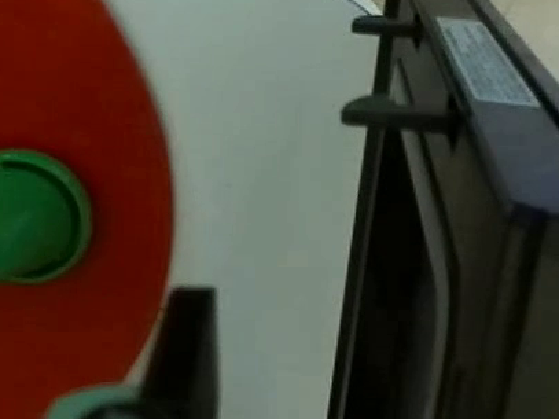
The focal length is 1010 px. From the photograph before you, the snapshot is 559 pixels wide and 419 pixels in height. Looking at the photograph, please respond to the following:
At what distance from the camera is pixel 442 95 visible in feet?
0.869

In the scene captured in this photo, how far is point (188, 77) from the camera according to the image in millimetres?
475

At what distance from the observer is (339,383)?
0.491 meters

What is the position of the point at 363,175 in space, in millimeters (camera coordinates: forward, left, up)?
(467, -39, 16)

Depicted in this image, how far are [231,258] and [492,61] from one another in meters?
0.247

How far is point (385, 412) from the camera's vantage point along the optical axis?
457 millimetres

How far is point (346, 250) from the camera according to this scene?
19.87 inches

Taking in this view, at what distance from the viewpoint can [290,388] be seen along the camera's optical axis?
1.754ft

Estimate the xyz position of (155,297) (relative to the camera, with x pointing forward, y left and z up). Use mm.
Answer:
(517, 63, -45)

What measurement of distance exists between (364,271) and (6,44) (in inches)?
7.77

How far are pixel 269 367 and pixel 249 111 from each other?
14.0cm

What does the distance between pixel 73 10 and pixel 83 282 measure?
0.454ft

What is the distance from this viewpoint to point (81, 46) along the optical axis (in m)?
0.472

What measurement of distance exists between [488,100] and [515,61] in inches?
1.77

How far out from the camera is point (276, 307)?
1.698 ft

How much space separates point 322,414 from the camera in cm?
54.0

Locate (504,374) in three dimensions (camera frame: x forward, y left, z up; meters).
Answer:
(0.184, -0.041, -0.030)

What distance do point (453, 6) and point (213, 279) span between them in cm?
21.1
